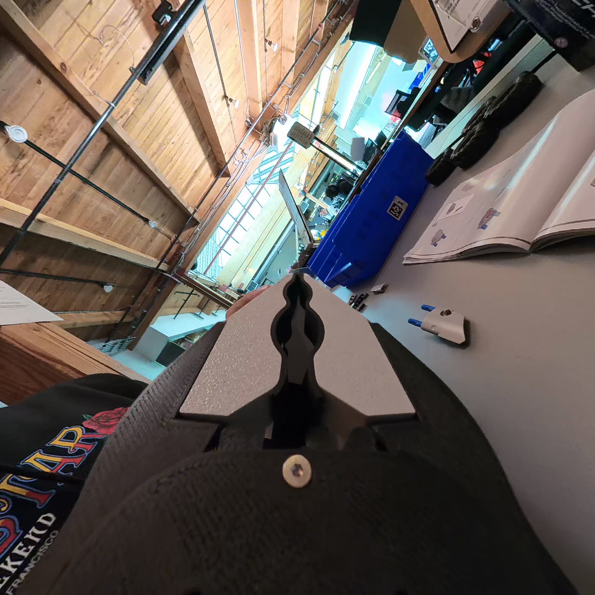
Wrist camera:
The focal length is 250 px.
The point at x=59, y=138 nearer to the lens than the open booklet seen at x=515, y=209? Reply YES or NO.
NO
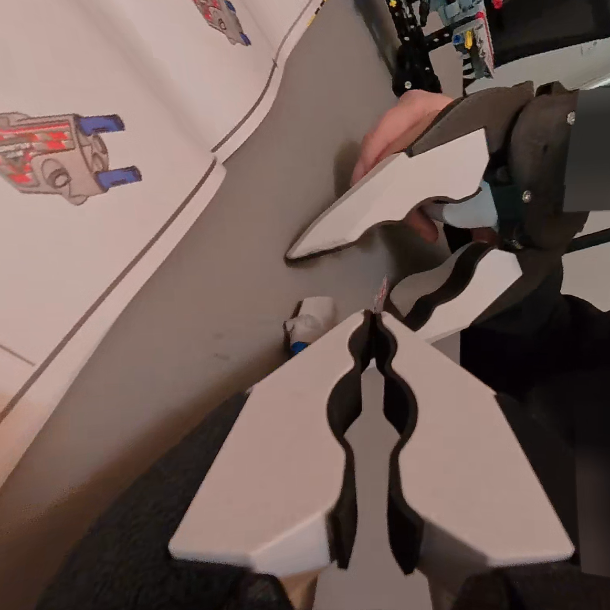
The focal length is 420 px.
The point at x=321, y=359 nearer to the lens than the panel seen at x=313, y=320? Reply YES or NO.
YES
